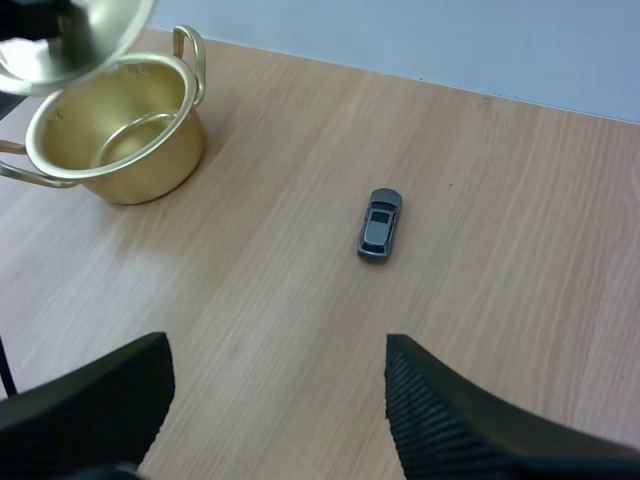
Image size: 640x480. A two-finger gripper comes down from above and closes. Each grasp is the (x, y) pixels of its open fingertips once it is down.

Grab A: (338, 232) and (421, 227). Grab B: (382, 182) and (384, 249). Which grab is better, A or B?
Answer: A

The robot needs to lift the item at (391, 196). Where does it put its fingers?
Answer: [[353, 223], [408, 232]]

